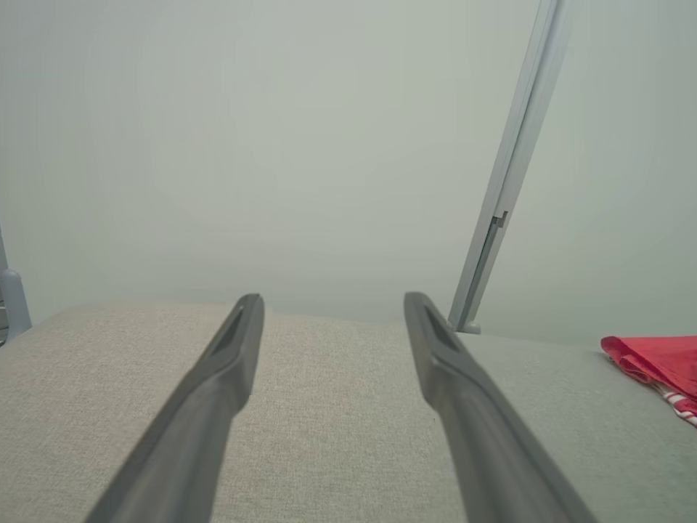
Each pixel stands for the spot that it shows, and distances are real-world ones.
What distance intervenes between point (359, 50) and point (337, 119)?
0.114m

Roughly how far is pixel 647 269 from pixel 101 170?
112.7 centimetres

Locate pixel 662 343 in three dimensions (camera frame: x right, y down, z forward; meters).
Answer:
(0.414, 0.108, 0.458)

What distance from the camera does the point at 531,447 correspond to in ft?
0.193

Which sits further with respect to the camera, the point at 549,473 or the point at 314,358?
the point at 314,358

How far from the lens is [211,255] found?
69.7 cm

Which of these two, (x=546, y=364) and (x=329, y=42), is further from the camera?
(x=329, y=42)

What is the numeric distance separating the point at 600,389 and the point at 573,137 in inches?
19.56

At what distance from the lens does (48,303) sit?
713 mm

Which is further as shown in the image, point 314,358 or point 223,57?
point 223,57

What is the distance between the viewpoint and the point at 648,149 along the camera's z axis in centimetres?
69.4

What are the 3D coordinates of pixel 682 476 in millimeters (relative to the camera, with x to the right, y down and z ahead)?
(285, 184, 285)

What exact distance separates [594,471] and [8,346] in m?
0.573

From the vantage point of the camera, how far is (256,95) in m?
0.610

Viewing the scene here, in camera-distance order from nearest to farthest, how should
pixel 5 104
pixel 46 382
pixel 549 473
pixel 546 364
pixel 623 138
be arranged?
pixel 549 473, pixel 46 382, pixel 546 364, pixel 5 104, pixel 623 138

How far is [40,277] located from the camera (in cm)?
69.1

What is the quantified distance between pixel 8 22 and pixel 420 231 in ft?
2.499

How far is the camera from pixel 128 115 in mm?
597

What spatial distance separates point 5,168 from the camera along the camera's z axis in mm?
605

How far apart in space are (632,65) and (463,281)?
0.496 metres

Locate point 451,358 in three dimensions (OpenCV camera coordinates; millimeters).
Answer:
(22, 21, 77)

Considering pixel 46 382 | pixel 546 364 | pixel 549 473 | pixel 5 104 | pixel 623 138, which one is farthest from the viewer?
pixel 623 138

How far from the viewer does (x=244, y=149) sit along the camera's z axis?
63.7 cm
